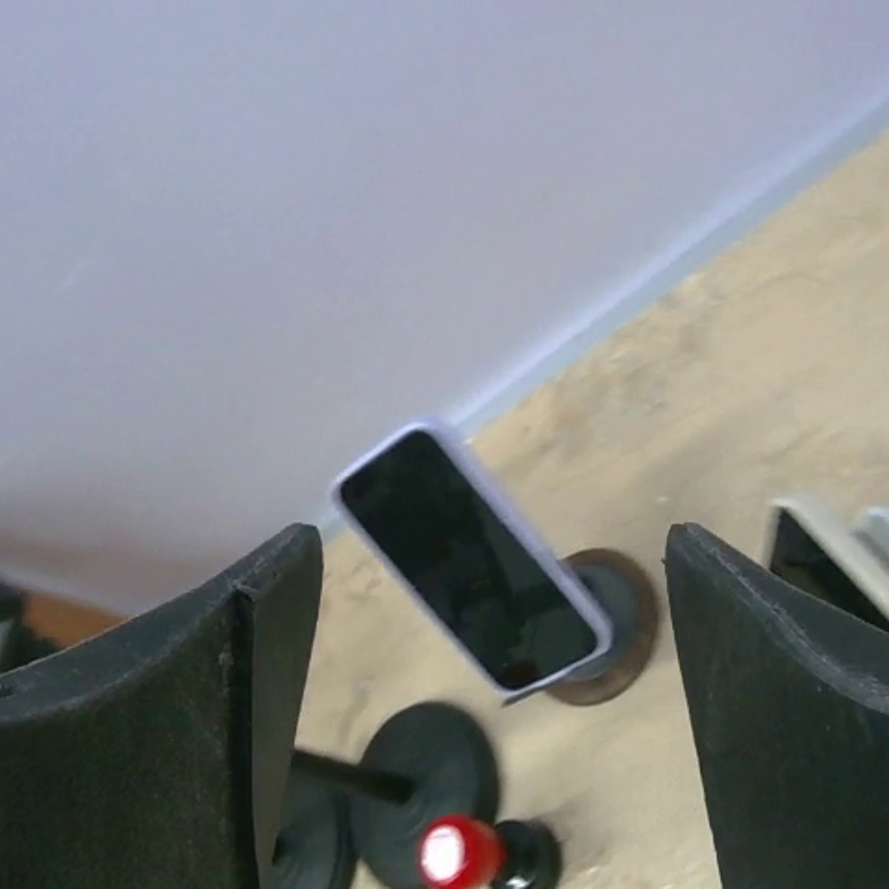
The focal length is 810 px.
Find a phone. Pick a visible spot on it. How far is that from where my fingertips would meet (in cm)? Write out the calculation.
Where the fingertips would meet: at (493, 540), depth ≈ 15.0 cm
Phone: at (419, 499), depth ≈ 38.8 cm
Forward = object depth − fingertip depth = 38.8 − 15.0 = 23.8 cm
Right of the fingertips ≈ -3.8 cm
Down from the fingertips ≈ 0.5 cm
Distance = √(forward² + right² + down²) = √(23.8² + (-3.8)² + 0.5²) = 24.1 cm
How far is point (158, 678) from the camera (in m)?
0.080
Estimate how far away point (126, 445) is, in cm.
57.7
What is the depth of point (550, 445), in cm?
56.3
